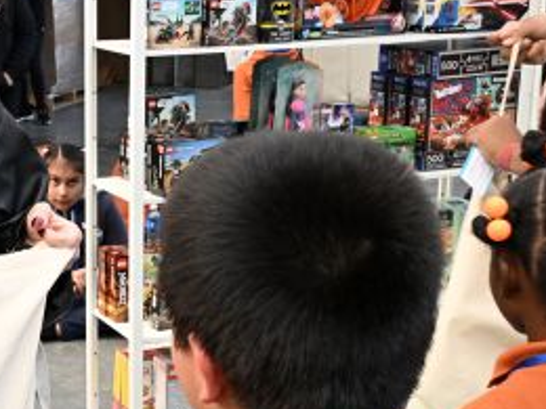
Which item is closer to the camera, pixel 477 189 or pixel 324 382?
pixel 324 382

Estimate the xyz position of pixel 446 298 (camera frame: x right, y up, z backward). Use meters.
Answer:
(0.27, -0.15, -1.98)

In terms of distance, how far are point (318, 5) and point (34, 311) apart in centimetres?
233

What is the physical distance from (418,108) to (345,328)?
10.1 feet

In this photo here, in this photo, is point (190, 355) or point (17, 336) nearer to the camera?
point (190, 355)

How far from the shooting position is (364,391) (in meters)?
0.97

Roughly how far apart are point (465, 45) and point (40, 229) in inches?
114

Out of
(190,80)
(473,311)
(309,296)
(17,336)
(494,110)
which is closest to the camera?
(309,296)

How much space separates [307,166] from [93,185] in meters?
2.88

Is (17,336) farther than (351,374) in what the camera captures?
Yes

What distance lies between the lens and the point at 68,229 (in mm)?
1726

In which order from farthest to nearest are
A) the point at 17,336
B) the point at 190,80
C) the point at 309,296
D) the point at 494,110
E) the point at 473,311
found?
the point at 190,80 → the point at 494,110 → the point at 473,311 → the point at 17,336 → the point at 309,296

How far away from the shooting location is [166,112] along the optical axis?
3703 mm

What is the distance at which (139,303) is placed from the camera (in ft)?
12.0

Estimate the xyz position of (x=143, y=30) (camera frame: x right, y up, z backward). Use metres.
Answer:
(-0.37, 0.50, -3.48)

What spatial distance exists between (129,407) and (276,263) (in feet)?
9.80

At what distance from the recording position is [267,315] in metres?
0.95

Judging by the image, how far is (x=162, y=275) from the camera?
101 cm

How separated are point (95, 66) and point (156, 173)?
44 centimetres

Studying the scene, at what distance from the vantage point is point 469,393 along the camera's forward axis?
199 cm

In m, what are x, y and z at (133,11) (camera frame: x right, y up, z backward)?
(-0.40, 0.55, -3.48)

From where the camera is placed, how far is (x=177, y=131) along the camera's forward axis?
372cm

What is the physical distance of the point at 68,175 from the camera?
4893 millimetres
